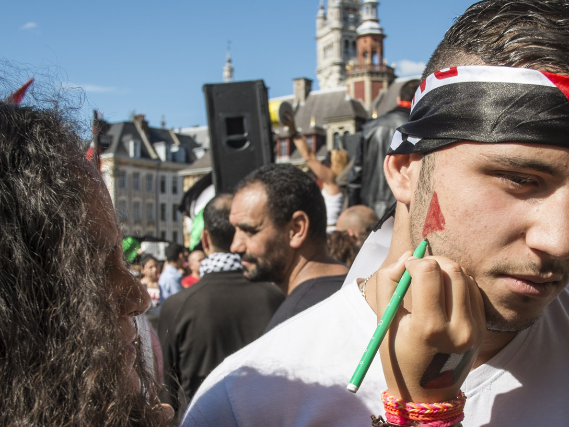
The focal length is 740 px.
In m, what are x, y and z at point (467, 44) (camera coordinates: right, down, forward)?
(0.44, -0.41, 1.77)

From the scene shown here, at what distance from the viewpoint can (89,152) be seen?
5.43 feet

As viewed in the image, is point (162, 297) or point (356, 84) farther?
point (356, 84)

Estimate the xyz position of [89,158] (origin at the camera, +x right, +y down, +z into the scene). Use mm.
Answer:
(-415, -118, 1607)

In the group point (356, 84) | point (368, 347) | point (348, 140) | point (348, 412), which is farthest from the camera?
point (356, 84)

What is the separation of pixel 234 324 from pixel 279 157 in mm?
57164

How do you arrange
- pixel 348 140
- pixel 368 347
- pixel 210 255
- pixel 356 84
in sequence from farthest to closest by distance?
pixel 356 84 → pixel 348 140 → pixel 210 255 → pixel 368 347

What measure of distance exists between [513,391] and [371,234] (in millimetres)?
591

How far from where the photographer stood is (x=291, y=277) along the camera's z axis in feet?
14.8

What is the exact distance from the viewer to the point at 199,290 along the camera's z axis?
4866mm

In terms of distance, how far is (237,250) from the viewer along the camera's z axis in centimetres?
463

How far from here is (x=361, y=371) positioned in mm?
1287

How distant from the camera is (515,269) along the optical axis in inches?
61.5

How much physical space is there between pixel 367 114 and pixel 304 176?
60.6m

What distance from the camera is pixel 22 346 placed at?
1300mm

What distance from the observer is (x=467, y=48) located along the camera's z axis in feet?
5.76

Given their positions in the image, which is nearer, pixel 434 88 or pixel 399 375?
pixel 399 375

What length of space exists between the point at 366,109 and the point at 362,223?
6096 centimetres

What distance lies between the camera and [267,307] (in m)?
4.77

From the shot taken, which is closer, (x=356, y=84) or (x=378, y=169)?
(x=378, y=169)

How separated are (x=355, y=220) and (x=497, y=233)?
15.2 ft

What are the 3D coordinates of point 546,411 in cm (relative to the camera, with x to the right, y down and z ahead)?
(59, 44, 163)

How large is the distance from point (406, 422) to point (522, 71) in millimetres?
807
